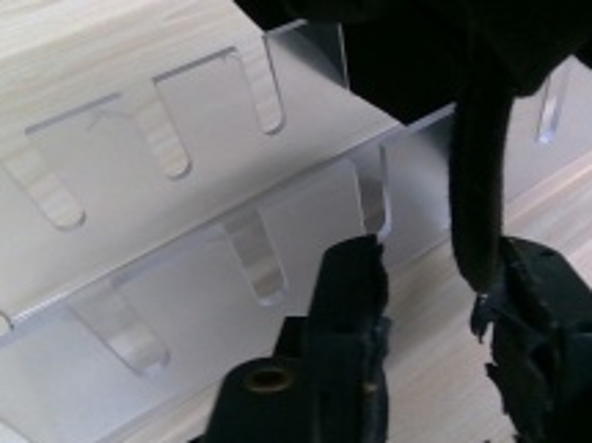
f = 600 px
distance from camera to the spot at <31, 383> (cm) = 14.5
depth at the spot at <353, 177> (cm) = 16.3
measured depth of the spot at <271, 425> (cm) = 6.5
